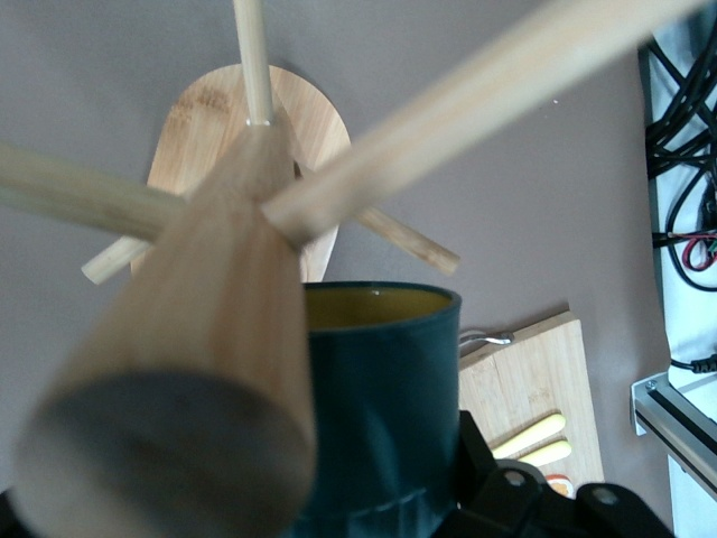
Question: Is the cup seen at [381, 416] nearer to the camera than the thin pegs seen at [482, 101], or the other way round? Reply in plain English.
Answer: For the thin pegs seen at [482, 101] versus the cup seen at [381, 416], closer to the camera is the thin pegs.

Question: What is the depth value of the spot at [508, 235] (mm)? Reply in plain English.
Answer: The estimated depth of the spot at [508, 235] from the camera is 358 mm.

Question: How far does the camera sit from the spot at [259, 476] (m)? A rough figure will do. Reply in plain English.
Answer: Along the camera's viewing axis, the spot at [259, 476] is 0.07 m out.

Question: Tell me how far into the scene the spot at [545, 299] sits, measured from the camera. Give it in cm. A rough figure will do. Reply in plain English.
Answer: Measured from the camera, the spot at [545, 299] is 39 cm away.

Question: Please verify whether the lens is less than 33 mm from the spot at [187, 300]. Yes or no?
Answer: No.

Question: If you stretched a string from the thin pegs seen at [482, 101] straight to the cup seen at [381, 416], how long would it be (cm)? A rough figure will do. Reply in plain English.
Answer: distance from the thin pegs seen at [482, 101] to the cup seen at [381, 416] is roughly 7 cm

